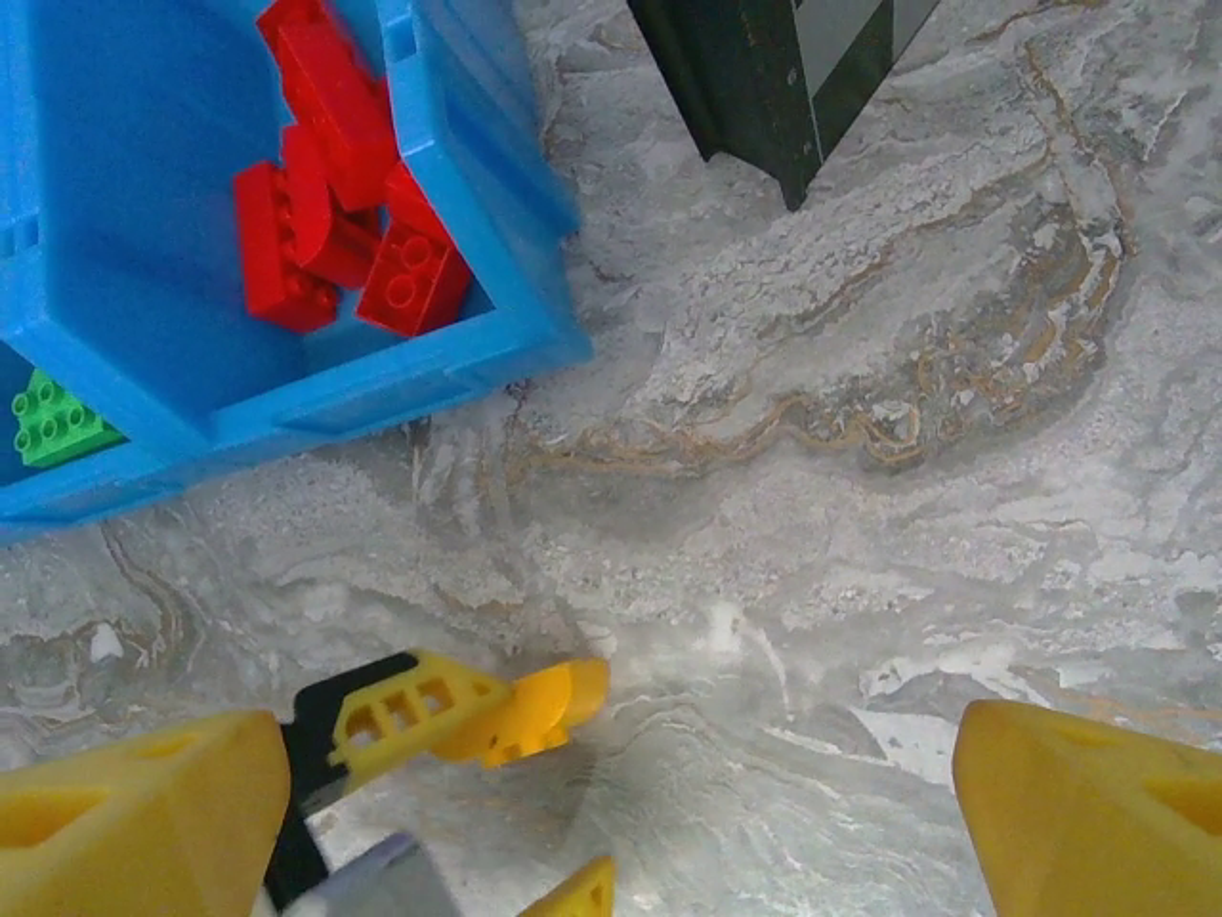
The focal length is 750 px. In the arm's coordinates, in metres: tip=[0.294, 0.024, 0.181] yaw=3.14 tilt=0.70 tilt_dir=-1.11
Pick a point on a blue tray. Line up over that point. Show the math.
Blue tray: at (138, 104)
Spot straight below the gripper: (798, 643)
Gap right in the image: about -0.222 m
Gap up in the image: about 0.203 m
Image right, in the arm's axes = (cos(yaw), sin(yaw)) = (cos(3.14), sin(3.14)) = (-1.000, 0.002)
Image up, in the arm's axes = (-sin(yaw), cos(yaw)) = (-0.002, -1.000)
Move = gap right * image right + gap up * image up = -0.222 * (-1.000, 0.002) + 0.203 * (-0.002, -1.000) = (0.222, -0.203) m
Target = tip + move = (0.294, 0.024) + (0.222, -0.203) = (0.516, -0.179) m
Distance to move = sqrt(0.222^2 + (-0.203)^2) = 0.301 m
Lined up to begin with (within 0.02 m)? 0.301 >= 0.02, so no
